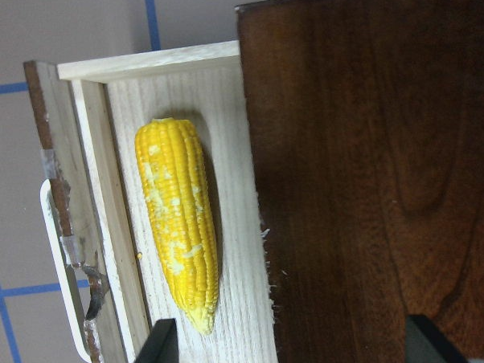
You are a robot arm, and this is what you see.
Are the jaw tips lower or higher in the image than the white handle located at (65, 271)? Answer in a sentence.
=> The jaw tips are lower in the image.
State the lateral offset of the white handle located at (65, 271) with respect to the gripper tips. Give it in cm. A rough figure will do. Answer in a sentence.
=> The side-to-side move that centers the gripper on the white handle located at (65, 271) is 17cm left.
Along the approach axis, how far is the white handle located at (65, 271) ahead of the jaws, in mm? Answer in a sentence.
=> The approach-axis offset between the TCP and the white handle located at (65, 271) is 142mm.
